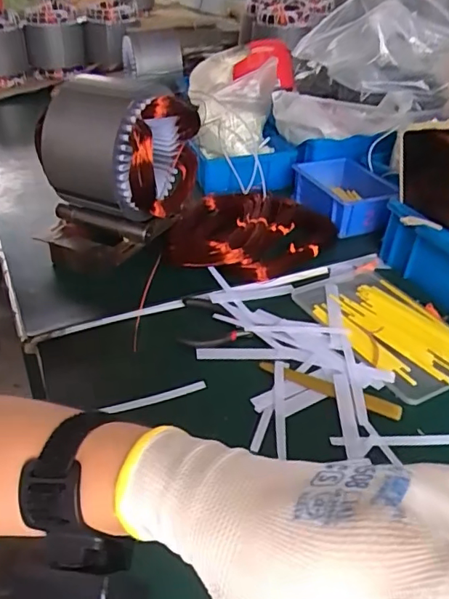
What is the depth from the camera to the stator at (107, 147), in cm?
62.3
